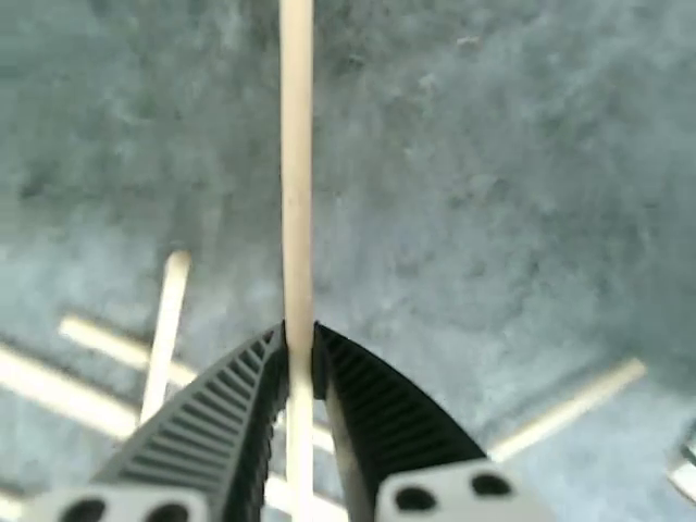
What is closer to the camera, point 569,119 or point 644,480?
point 569,119

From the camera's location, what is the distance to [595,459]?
212 mm

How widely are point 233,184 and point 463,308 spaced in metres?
0.09

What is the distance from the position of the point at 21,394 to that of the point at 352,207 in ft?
0.45

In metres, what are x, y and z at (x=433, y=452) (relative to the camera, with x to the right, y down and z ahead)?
(0.015, 0.033, 0.086)

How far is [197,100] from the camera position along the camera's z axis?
145 mm

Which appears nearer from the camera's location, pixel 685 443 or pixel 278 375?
pixel 278 375

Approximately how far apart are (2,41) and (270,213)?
0.09m

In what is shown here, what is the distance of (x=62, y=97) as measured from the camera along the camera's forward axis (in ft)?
0.47

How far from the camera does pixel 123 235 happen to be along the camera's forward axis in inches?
6.33

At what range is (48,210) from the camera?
156mm

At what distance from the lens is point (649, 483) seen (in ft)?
0.73

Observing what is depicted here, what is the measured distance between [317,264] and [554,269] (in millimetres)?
83

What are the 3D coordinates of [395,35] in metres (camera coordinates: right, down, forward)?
(0.014, -0.064, 0.140)

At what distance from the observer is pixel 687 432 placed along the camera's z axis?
0.21 meters

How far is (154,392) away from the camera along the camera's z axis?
0.591 ft

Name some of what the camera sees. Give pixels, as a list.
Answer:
- wooden chopstick [295, 162]

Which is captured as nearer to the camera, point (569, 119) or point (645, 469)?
point (569, 119)
